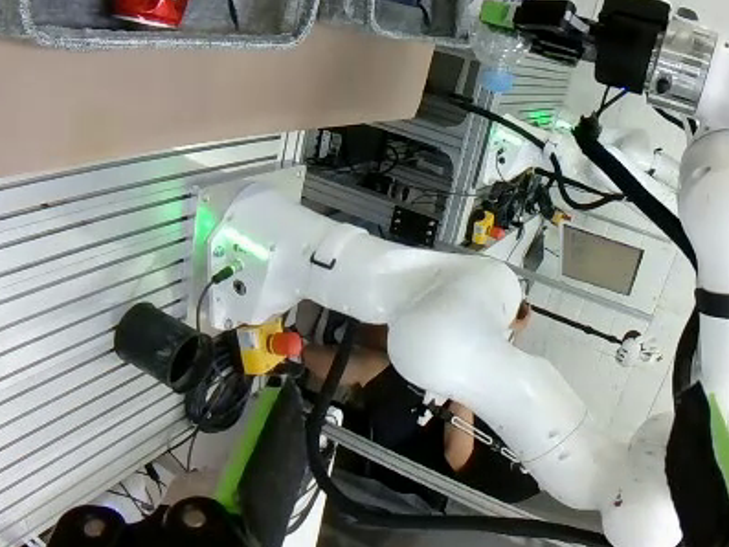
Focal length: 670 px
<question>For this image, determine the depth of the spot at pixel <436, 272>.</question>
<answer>Roughly 0.821 m from the viewpoint.</answer>
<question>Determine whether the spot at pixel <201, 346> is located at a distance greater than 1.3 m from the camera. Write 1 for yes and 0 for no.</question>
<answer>0</answer>
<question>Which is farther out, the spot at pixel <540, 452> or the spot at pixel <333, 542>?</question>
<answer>The spot at pixel <333, 542> is the farther one.</answer>
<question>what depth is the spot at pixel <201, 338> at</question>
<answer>Approximately 0.824 m.</answer>
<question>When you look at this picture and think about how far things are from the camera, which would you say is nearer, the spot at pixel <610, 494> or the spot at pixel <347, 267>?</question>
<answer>The spot at pixel <610, 494>, it seems.</answer>
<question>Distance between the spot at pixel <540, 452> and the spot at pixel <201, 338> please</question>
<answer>About 0.436 m apart.</answer>
